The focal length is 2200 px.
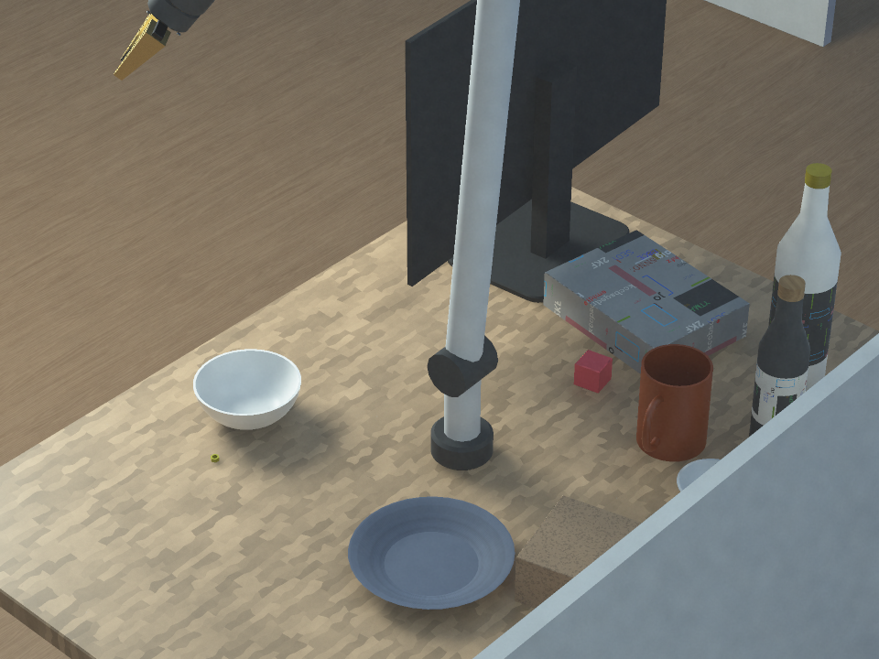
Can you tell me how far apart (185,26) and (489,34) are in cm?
53.1

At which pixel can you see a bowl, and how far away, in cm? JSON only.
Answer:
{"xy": [247, 388], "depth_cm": 272.0}

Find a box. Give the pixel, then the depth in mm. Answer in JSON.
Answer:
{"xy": [644, 300], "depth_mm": 2792}

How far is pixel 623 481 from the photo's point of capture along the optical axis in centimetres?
259.1

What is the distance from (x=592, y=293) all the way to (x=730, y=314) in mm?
176

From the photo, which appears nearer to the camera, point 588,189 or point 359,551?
point 359,551

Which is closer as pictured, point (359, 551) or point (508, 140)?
point (359, 551)

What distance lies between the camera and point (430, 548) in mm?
2491

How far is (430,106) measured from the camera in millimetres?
2626

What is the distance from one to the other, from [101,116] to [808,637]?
2.908m

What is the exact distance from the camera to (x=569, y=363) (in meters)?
2.774

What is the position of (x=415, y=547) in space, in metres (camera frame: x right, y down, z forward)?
(-0.027, 0.247, 2.492)

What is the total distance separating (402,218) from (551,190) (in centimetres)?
174.9

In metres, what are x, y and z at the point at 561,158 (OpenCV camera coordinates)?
(0.159, -0.223, 2.877)

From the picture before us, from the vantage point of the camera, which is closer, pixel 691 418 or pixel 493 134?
pixel 493 134

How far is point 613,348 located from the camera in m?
2.783

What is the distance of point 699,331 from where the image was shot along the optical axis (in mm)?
2750

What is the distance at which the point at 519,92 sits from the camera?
2780 millimetres

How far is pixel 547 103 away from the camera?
110.45 inches
